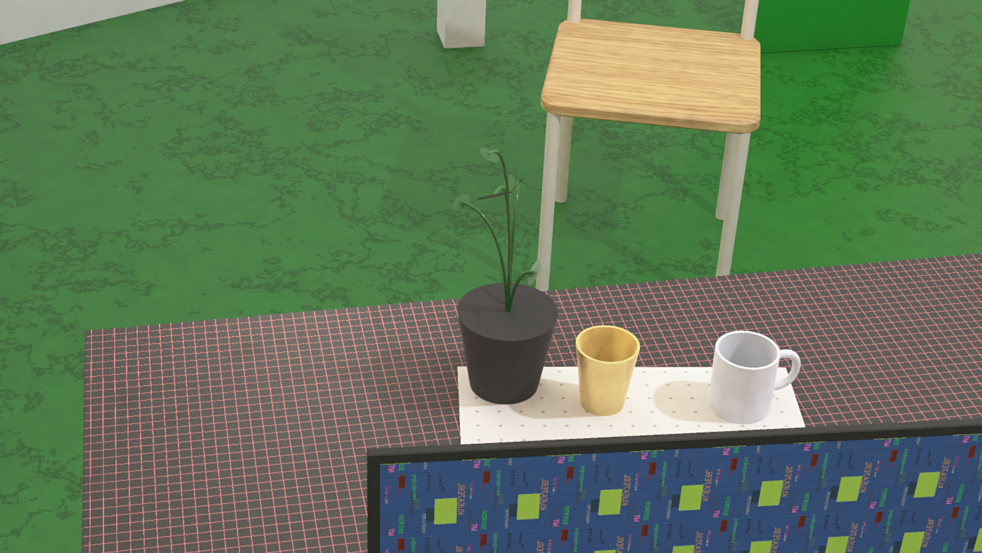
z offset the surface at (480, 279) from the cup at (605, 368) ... 1.53 metres
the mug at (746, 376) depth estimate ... 1.88 metres
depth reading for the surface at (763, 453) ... 1.14 metres
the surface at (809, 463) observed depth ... 1.15 metres
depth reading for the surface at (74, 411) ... 2.97 metres
